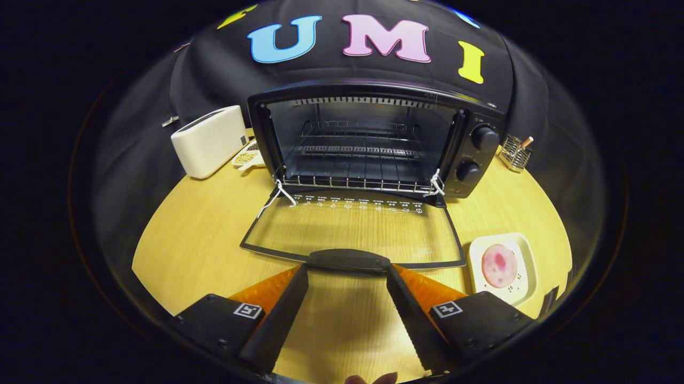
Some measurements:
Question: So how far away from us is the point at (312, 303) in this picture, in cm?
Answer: The camera is 17.2 cm from the point at (312, 303).

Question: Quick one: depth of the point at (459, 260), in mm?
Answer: 155 mm.

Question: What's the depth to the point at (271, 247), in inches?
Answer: Estimated at 8.8 in.

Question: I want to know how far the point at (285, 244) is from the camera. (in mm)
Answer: It's roughly 229 mm from the lens.

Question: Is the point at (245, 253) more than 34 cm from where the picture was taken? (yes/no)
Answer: No.

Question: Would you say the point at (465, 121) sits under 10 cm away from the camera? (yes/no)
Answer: No.

